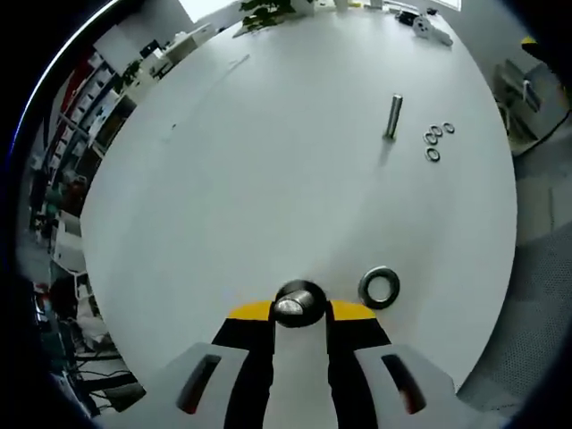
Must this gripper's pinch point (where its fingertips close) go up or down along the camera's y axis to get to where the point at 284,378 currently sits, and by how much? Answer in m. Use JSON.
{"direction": "down", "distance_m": 0.106}

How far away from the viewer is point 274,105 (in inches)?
9.41

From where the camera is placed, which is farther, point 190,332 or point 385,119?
point 385,119

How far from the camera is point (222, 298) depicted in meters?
0.172

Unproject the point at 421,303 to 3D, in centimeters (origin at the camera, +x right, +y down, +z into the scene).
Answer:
(11.1, 7.7, 13.1)

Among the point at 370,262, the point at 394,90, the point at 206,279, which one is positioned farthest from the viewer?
the point at 394,90

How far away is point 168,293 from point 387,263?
0.839ft

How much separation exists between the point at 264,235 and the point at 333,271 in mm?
75

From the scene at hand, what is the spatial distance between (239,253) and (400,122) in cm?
24.1

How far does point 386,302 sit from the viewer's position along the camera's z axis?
0.139 metres

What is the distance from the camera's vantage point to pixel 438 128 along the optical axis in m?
0.175

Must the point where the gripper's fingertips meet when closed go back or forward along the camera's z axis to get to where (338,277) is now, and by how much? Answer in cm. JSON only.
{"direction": "forward", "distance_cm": 3.2}

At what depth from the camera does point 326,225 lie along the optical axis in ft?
0.566

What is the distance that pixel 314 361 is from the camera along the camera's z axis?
136 millimetres

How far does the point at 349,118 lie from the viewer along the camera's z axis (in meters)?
0.204

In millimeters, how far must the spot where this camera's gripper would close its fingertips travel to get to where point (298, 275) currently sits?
40

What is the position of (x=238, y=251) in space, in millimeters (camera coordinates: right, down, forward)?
(-61, 34, 184)

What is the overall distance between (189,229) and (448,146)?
0.337 meters

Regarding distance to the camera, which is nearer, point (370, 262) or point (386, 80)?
point (370, 262)

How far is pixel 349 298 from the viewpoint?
0.488 ft

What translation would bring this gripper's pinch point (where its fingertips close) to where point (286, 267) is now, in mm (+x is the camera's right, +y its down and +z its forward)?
(-8, -5, 44)

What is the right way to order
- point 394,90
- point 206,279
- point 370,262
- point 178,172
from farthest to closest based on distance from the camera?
point 178,172, point 394,90, point 206,279, point 370,262

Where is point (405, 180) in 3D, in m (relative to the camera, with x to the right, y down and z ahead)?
(0.108, -0.037, 0.167)

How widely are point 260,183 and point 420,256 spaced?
17.8 cm

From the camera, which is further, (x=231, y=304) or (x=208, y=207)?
(x=208, y=207)

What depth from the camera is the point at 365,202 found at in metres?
0.171

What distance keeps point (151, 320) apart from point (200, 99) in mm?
420
